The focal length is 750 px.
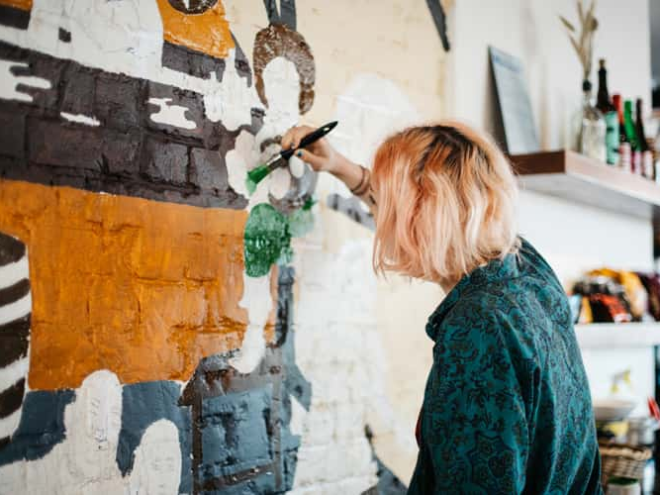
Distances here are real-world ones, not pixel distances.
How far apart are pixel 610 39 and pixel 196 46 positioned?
2538 mm

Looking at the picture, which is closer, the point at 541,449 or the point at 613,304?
the point at 541,449

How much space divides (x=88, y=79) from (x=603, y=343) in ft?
6.66

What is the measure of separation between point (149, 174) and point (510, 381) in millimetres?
794

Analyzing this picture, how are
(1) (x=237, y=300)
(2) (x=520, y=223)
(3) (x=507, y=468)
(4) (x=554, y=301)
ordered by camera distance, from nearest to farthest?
(3) (x=507, y=468) < (4) (x=554, y=301) < (1) (x=237, y=300) < (2) (x=520, y=223)

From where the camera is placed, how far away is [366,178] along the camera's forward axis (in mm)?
1836

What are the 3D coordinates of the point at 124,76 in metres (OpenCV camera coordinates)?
(-0.40, -0.33, 1.44)

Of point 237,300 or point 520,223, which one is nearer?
point 237,300

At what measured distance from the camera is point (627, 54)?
3.60 m

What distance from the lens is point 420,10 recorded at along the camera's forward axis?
217 cm

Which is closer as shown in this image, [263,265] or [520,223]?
[263,265]

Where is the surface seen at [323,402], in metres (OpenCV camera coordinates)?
(-0.02, 0.38, 1.84)

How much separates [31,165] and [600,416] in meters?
2.16

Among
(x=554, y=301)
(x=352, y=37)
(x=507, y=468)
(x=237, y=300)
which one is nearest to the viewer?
(x=507, y=468)

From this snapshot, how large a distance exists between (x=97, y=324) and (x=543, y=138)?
199 centimetres

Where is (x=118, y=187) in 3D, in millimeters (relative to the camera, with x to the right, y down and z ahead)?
(-402, -114, 1429)

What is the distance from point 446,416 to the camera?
3.99ft

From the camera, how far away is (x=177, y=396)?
59.8 inches

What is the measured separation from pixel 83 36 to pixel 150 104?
18 cm

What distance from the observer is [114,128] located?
1.42 meters

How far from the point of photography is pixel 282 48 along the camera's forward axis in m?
1.77

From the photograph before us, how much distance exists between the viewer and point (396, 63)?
2.09 m

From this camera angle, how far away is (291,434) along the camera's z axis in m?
1.76
